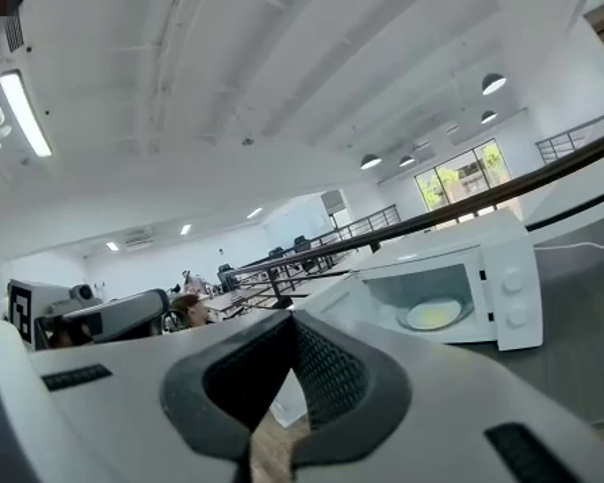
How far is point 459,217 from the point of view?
1.005 meters

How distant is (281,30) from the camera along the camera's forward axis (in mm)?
1685

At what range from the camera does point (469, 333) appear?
38.3cm

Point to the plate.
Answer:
(435, 313)

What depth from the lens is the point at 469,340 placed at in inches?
15.18

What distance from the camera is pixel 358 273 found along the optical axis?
570 mm

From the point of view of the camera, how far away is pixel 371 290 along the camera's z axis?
60.3 cm
